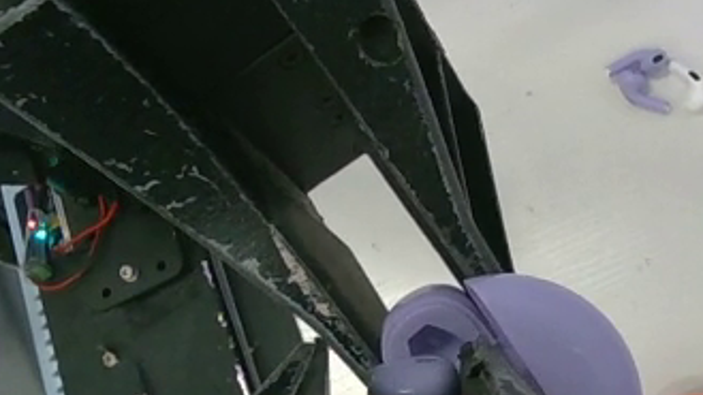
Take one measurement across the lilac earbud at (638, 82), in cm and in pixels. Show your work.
True size ≈ 3.0 cm
Opposite edges: (638, 50), (638, 105)
Size in the image = 105 − 50 = 55 px
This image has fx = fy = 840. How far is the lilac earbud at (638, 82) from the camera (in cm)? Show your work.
Depth = focal length × true size / size in the image = 840 × 3.0 / 55 = 45.8 cm
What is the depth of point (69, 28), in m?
0.13
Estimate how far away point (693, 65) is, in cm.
45.0
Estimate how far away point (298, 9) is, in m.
0.14
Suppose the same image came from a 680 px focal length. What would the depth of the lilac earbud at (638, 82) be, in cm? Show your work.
Depth = focal length × true size / size in the image = 680 × 3.0 / 55 = 37.1 cm
